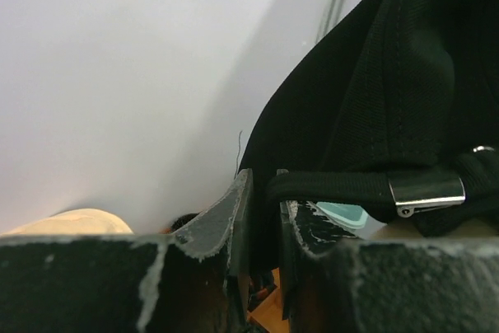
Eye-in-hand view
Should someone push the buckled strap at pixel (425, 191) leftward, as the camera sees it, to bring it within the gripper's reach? Yes.
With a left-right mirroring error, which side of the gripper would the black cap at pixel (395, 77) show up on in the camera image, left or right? Left.
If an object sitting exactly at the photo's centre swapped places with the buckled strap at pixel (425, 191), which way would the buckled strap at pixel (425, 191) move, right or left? Left.
